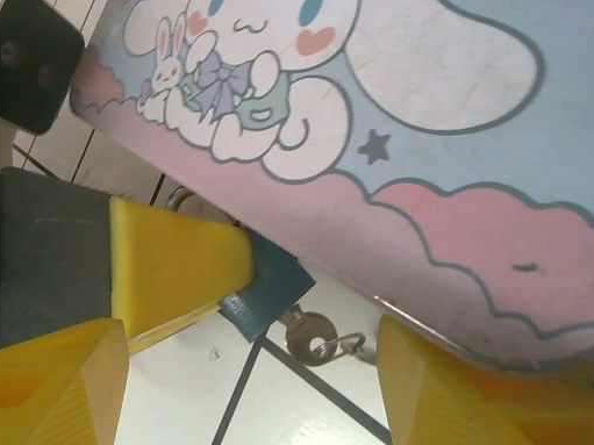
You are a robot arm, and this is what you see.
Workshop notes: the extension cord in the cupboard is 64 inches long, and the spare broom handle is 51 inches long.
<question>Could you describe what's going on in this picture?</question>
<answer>A close-up view looks down on a white tiled floor with dark lines between the tiles. A large pastel item printed with a white, long-eared cartoon character fills much of the view, and below it are a dark green padlock-like object and a key on a ring. Yellow and black parts, probably belonging to the gripper, show along the left and bottom edges.</answer>
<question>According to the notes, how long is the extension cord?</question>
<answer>64 inches</answer>
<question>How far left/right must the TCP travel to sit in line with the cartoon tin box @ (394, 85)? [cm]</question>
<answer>2.3 centimetres right.</answer>
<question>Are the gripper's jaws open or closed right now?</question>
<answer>The jaws look open, with a gap between the yellow parts at the bottom.</answer>
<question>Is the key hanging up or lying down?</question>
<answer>The key is lying down on the white tiles.</answer>
